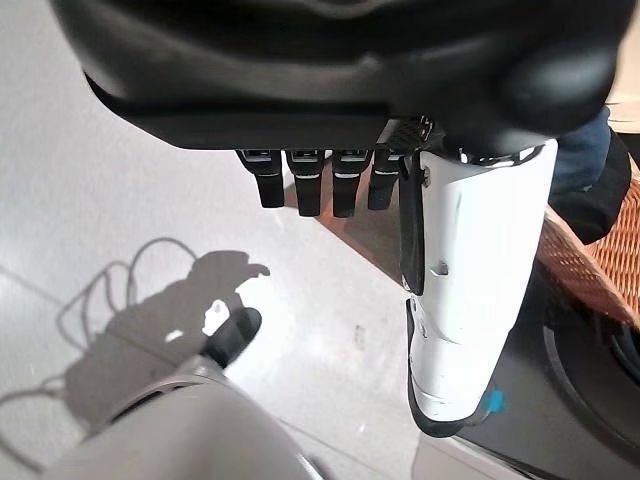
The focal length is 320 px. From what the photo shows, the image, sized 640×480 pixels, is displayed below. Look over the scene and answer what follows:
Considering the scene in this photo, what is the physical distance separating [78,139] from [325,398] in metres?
0.612

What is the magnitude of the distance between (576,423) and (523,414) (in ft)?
0.317

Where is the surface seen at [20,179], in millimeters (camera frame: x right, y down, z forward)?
(-478, -87, 497)

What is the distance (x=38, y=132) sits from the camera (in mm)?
519

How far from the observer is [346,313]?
0.627m

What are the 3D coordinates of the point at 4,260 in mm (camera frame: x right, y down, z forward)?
(-476, 37, 470)

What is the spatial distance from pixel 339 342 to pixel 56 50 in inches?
28.31

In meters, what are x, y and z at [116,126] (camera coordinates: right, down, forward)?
(-0.371, -0.190, 0.562)

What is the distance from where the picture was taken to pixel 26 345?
461 millimetres

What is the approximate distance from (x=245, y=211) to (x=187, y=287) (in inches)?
6.60

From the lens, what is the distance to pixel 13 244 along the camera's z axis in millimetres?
478

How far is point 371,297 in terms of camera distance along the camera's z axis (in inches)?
25.67

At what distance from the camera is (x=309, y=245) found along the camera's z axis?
634 millimetres

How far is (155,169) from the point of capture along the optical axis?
1.866 ft

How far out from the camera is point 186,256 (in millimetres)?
554

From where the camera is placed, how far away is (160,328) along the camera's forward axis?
519mm

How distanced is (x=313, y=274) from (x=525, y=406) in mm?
438

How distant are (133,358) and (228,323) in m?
0.147
